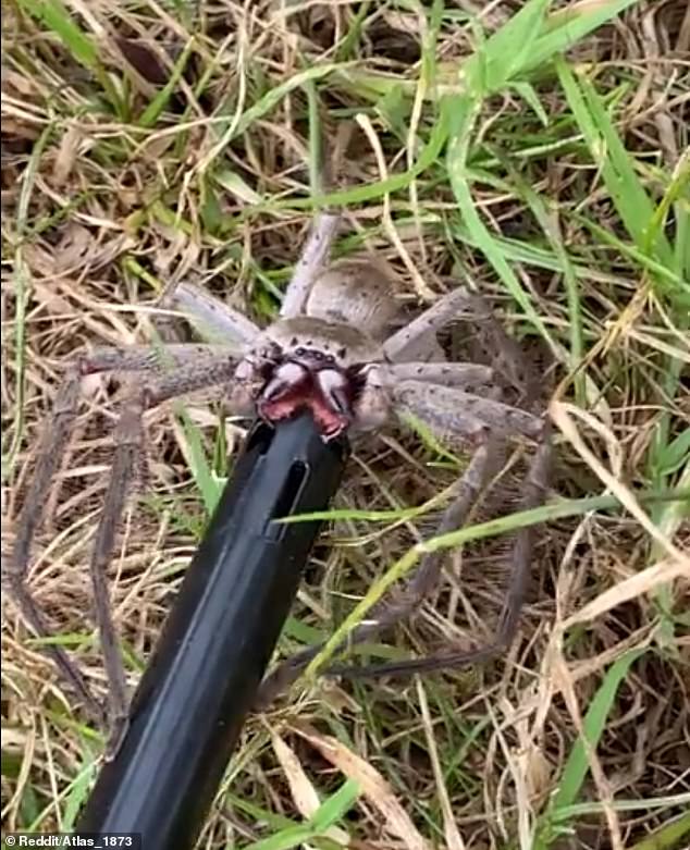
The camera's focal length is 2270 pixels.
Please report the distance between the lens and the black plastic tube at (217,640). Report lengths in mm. around 230 millimeters
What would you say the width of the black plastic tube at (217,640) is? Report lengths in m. around 0.011 meters
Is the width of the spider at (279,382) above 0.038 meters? yes
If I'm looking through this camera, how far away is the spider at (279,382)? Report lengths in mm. around 240 millimeters
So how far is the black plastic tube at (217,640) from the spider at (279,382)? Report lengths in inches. around 1.1 inches
